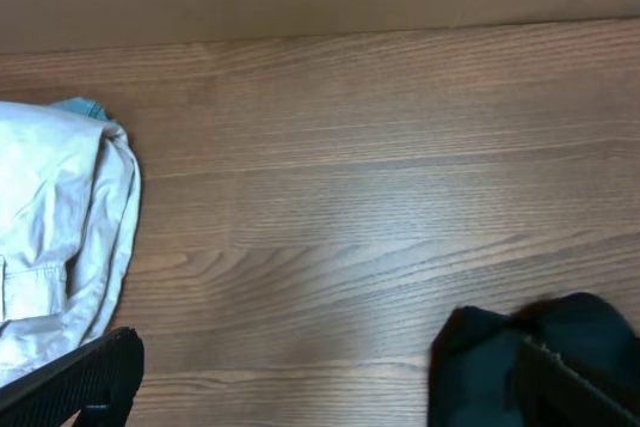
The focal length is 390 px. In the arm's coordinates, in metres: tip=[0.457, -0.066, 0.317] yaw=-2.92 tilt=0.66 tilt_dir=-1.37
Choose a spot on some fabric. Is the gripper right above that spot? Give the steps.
Fabric: pixel (44, 181)
Spot straight below the gripper: (324, 305)
Offset right in the picture ≈ -0.257 m
Offset up in the picture ≈ 0.111 m
Picture right, in the arm's axes = (cos(yaw), sin(yaw)) = (cos(-2.92), sin(-2.92)) = (-0.976, -0.220)
Picture up, in the arm's axes = (-sin(yaw), cos(yaw)) = (0.220, -0.976)
Move = offset right × picture right + offset up × picture up = -0.257 × (-0.976, -0.220) + 0.111 × (0.220, -0.976) = (0.275, -0.052) m
Goal = tip + move = (0.457, -0.066) + (0.275, -0.052) = (0.732, -0.118) m
Length of the move = √(0.275² + (-0.052)²) = 0.280 m
Lined up (within 0.02 m)? 0.280 ≥ 0.02, so no
